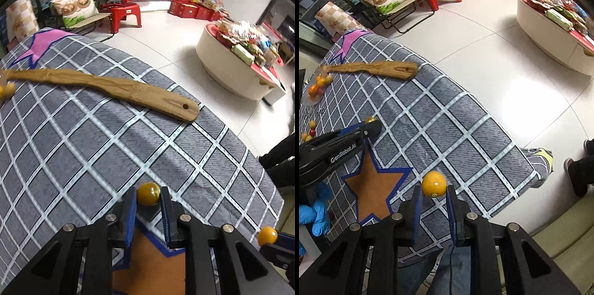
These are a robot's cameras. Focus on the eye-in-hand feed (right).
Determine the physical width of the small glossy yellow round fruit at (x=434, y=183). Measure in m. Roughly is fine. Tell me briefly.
Best guess: 0.02 m.
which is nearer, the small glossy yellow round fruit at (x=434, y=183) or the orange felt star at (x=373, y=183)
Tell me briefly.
That would be the small glossy yellow round fruit.
